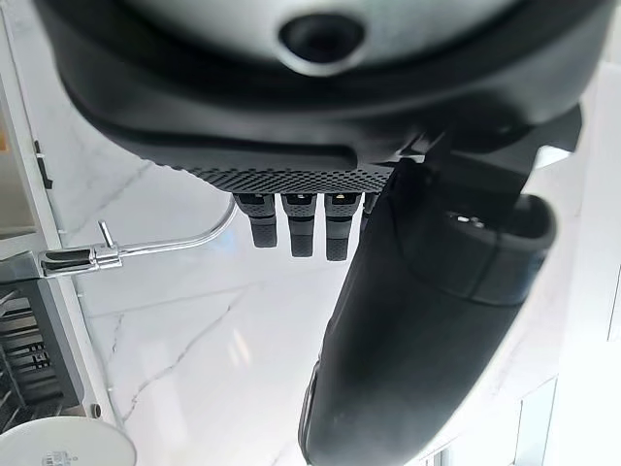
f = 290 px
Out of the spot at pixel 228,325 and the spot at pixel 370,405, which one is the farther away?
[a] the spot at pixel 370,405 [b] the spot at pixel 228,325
b
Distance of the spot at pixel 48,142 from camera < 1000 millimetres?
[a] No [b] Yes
b
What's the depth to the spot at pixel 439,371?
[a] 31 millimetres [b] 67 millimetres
b
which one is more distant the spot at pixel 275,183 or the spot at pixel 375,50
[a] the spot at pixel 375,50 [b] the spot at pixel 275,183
b
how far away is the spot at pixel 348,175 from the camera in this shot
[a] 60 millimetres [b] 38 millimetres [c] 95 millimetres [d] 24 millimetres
c
